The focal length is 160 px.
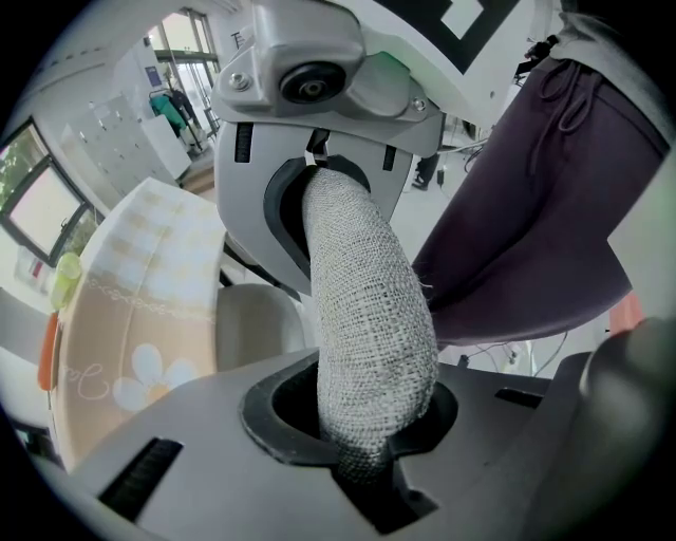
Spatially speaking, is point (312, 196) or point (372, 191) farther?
point (372, 191)

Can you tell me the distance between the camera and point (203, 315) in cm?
27.0

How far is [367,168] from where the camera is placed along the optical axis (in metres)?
0.095

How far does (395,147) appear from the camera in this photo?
9.0 centimetres

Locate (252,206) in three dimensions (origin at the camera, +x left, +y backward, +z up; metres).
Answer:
(0.052, -0.085, 0.037)

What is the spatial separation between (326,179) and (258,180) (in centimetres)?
3.9

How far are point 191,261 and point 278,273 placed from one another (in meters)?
0.328

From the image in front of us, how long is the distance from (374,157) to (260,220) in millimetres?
83

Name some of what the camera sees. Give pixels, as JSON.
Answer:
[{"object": "seat", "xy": [254, 323]}, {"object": "woven grey rail", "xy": [380, 350]}]

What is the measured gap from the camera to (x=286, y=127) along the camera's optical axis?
0.063 meters

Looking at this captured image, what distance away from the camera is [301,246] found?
10.8cm

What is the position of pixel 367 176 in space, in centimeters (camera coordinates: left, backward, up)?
(-1.8, -9.8, 6.2)

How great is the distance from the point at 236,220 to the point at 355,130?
0.288 feet

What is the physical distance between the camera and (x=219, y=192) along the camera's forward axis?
0.239 ft

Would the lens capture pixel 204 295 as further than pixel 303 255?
Yes

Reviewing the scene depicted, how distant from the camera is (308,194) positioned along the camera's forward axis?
2.99 inches

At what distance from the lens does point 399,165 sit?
0.097 meters

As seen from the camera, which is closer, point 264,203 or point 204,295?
point 264,203
